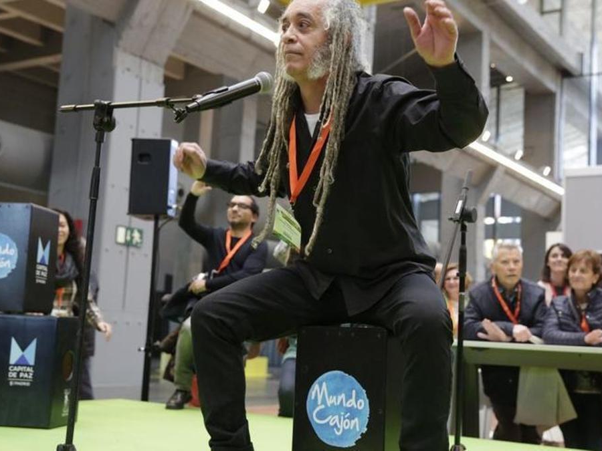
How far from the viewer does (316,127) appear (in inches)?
90.4

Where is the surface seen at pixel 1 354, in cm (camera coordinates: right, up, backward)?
(-132, -57, -352)

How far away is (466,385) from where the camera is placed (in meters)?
4.25

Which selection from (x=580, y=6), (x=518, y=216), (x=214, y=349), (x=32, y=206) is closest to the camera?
(x=214, y=349)

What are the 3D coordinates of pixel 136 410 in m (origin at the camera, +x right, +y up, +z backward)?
(-0.89, -1.00, -4.30)

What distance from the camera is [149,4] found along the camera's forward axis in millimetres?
7571

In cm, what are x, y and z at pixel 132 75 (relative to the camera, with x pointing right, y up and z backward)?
(-168, 150, -791)

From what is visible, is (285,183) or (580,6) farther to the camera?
(580,6)

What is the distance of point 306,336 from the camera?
2360 mm

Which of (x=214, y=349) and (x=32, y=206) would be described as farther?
(x=32, y=206)

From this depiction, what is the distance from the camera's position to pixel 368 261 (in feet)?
7.19

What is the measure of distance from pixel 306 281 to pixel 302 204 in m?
0.23

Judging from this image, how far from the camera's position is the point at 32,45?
1561 cm

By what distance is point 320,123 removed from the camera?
228cm

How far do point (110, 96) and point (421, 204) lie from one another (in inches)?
596

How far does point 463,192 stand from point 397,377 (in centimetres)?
108

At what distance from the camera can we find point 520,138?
57.4 ft

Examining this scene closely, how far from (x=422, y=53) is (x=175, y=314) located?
3400mm

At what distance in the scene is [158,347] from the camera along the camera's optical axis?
515 cm

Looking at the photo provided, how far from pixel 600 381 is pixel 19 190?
14.8 meters

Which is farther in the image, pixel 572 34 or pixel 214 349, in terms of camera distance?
pixel 572 34

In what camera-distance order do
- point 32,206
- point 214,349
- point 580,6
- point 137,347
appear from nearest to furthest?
point 214,349 < point 32,206 < point 137,347 < point 580,6

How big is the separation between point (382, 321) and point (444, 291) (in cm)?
273
